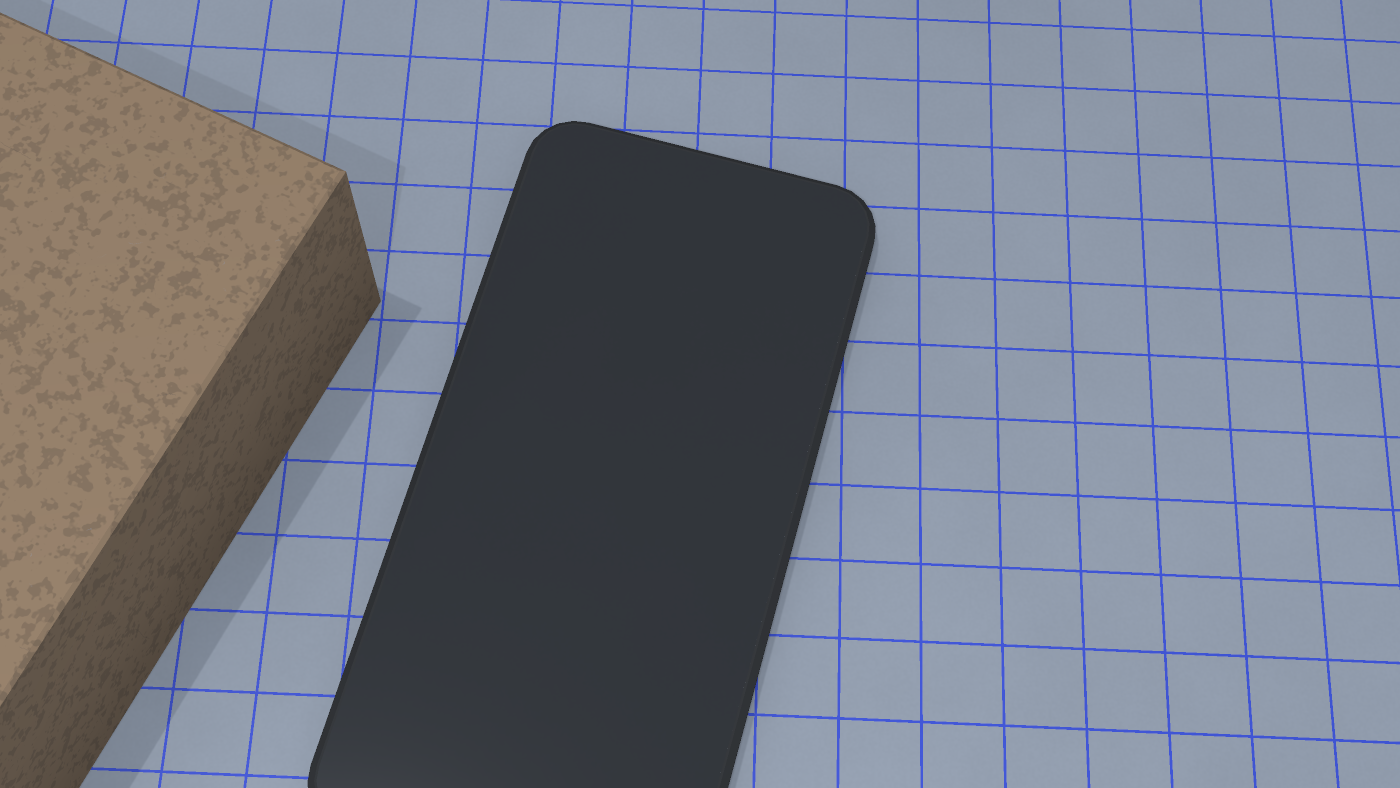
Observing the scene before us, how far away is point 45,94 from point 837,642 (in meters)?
0.186

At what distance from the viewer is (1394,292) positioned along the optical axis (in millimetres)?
441

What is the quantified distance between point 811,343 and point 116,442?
143 mm

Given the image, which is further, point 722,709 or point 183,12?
point 183,12

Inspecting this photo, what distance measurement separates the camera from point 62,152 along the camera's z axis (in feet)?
1.245

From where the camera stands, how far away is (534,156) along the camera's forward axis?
17.26 inches

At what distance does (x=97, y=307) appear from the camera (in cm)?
36.7

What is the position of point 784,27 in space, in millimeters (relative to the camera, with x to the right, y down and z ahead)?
(19, -83, 463)

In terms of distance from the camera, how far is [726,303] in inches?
16.77

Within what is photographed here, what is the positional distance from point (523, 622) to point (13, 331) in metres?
0.110

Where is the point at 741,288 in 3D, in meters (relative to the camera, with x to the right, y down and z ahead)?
(0.009, -0.022, 0.427)

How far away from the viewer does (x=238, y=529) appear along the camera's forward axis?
41.1 centimetres

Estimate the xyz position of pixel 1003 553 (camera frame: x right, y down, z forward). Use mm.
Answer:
(62, 33, 415)

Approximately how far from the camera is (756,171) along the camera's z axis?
0.438 metres

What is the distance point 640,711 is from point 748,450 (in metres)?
0.058

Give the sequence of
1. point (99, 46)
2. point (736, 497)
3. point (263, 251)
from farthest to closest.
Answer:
point (99, 46), point (736, 497), point (263, 251)

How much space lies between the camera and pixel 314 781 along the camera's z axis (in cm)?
38.4

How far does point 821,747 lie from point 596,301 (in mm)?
103

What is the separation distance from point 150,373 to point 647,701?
11.2 cm

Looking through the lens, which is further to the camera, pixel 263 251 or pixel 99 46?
pixel 99 46

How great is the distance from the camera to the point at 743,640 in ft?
1.304

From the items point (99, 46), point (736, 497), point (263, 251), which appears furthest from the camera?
point (99, 46)
